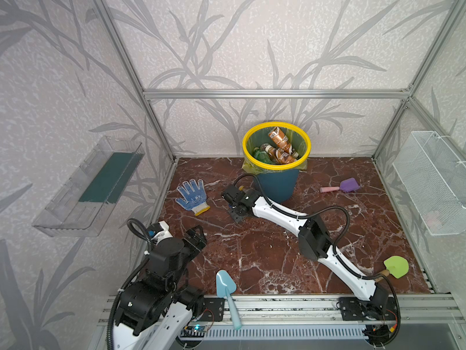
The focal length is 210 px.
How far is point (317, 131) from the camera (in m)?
1.169
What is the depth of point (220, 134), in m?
1.170
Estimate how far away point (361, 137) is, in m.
1.205
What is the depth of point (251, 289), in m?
0.797
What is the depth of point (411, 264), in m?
0.859
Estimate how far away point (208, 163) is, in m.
1.216
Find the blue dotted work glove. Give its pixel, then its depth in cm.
(195, 200), 104.5 cm
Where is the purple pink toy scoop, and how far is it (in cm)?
(348, 185), 110.2 cm
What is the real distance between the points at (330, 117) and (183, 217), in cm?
87.2
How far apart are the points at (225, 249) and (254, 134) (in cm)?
50.6
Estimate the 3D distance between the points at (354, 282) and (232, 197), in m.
0.476
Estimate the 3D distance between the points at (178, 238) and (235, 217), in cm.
37.8
